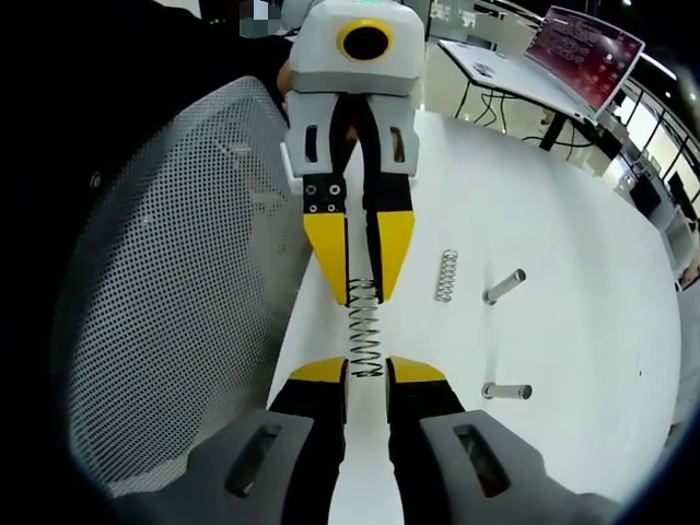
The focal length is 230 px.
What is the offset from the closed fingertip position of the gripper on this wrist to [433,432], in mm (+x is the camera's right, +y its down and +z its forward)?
(16, -16, -79)

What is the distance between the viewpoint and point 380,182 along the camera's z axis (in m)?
0.117

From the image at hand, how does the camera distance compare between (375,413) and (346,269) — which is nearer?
(346,269)

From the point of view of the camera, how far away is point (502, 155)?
0.329 meters

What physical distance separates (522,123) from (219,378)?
1805mm

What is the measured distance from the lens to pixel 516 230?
248 millimetres

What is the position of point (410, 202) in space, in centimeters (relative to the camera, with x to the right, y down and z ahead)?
(2.8, -3.0, 12.0)

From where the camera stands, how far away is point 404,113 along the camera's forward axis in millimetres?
116

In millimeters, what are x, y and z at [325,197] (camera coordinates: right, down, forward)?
(-17, -31, 115)

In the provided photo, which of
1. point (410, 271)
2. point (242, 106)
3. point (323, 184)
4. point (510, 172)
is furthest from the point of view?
point (510, 172)

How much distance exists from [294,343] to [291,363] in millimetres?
18

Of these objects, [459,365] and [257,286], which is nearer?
[459,365]

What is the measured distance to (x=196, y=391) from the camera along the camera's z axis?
0.427 ft

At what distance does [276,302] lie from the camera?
222 millimetres

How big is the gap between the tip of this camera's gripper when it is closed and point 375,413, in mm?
74

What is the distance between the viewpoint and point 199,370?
138mm

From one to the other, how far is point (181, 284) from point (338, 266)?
123mm

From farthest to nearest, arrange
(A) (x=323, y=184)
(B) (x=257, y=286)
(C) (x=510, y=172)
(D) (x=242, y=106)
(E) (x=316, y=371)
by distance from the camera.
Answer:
1. (C) (x=510, y=172)
2. (B) (x=257, y=286)
3. (D) (x=242, y=106)
4. (A) (x=323, y=184)
5. (E) (x=316, y=371)

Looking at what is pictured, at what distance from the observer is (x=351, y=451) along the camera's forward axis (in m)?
0.142

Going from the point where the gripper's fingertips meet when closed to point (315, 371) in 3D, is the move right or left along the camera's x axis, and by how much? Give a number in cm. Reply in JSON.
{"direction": "left", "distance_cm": 2.3}

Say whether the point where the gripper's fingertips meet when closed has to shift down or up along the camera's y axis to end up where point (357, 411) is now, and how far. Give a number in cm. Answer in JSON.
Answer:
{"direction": "down", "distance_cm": 6.4}

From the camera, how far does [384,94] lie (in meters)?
0.113

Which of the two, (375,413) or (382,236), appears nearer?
(382,236)

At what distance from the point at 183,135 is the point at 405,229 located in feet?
0.566

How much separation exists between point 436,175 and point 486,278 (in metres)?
0.157

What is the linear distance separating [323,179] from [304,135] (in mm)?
28

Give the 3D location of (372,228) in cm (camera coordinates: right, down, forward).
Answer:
(0.7, -1.7, 12.5)
